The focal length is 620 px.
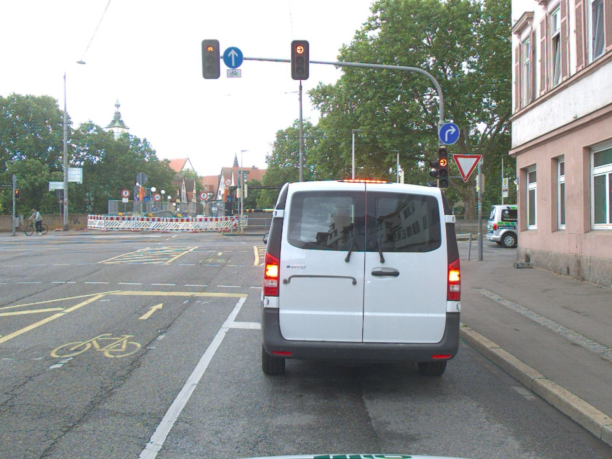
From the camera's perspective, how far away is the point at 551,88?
1595cm

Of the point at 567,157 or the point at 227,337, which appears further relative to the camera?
the point at 567,157

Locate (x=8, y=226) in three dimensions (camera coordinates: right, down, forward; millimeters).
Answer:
(-21578, -197, 45688)

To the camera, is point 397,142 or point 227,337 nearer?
point 227,337

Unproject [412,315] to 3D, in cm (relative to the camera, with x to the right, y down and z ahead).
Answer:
(94, 72, 540)

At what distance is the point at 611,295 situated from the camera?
11.4 m

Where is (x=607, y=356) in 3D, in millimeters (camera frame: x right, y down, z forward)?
(3413, 1366, 6864)

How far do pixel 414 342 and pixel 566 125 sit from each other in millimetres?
10881

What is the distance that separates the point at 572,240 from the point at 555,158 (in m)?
2.39

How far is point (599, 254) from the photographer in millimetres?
13027

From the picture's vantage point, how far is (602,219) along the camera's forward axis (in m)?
13.7

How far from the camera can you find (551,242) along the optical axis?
16151 mm

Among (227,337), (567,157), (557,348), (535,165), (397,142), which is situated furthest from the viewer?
(397,142)

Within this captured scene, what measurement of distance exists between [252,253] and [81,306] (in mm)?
12327

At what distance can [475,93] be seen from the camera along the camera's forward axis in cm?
4546

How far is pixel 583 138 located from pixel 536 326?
6.97 m

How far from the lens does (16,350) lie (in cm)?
726

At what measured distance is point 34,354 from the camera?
7.05 m

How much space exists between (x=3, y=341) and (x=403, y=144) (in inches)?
1458

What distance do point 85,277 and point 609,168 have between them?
38.7 ft

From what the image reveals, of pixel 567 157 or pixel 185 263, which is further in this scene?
pixel 185 263

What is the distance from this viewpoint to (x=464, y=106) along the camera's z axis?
4162 cm

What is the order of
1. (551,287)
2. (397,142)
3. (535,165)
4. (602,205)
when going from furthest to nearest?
(397,142)
(535,165)
(602,205)
(551,287)
